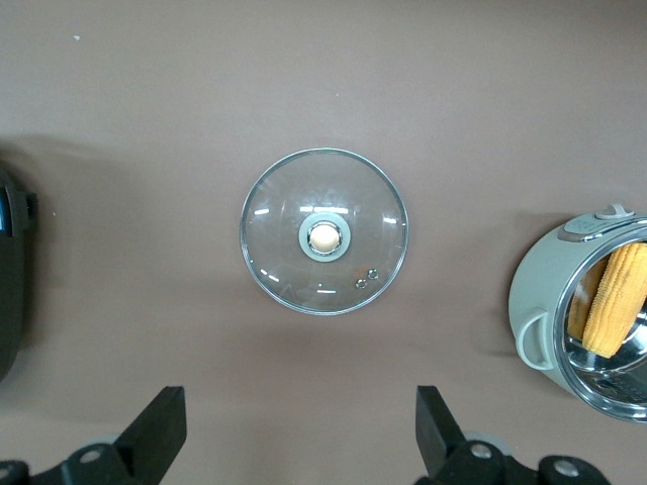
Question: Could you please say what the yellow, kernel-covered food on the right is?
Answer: Corn on the cob.

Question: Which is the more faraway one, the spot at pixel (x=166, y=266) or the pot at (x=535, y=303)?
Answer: spot at pixel (x=166, y=266)

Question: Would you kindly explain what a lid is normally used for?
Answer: It is normally used to cover a pot and keep heat and steam in while cooking.

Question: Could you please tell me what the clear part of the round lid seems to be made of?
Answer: It seems to be made of glass.

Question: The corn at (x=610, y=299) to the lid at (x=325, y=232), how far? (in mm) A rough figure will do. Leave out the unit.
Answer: 398

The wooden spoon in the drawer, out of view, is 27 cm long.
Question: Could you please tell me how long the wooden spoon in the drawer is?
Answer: The wooden spoon in the drawer is 27 cm long.

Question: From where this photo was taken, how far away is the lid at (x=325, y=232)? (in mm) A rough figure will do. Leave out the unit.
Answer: 521

